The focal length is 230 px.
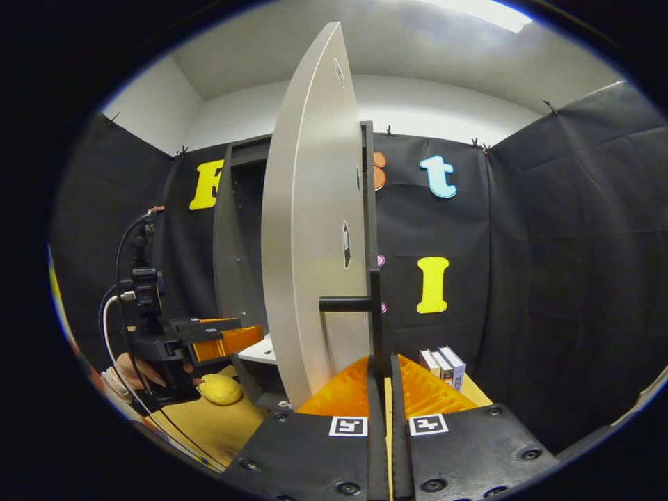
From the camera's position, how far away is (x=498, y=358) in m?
0.727

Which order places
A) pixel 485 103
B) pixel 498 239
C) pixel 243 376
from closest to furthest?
pixel 243 376
pixel 498 239
pixel 485 103

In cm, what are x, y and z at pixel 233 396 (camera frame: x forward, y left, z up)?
(55.8, 38.8, -55.7)

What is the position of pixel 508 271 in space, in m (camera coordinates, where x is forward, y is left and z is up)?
(0.772, -0.774, -0.107)

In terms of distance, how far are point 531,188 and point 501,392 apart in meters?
1.116

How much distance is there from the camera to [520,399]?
0.506m

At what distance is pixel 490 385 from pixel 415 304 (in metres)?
0.675

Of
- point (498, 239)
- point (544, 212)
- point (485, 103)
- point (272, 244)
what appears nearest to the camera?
point (272, 244)

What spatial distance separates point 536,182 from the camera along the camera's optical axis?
604 millimetres

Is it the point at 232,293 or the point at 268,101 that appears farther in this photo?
the point at 268,101

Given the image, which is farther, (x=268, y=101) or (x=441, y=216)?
(x=268, y=101)

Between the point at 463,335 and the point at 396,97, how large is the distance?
65.81 inches

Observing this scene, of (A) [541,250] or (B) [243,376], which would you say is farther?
(A) [541,250]

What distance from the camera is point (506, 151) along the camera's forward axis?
29.99 inches

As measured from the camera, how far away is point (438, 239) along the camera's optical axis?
93.7cm

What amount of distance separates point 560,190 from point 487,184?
46.8 centimetres

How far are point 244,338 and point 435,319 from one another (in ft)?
3.074

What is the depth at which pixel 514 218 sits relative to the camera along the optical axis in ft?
2.450

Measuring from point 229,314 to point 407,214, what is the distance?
839 mm

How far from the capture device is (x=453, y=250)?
36.37 inches

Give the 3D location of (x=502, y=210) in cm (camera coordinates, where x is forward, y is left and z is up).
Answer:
(82.4, -79.1, 23.0)

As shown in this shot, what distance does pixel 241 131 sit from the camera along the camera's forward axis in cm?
111.1

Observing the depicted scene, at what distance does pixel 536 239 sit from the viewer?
0.623 metres
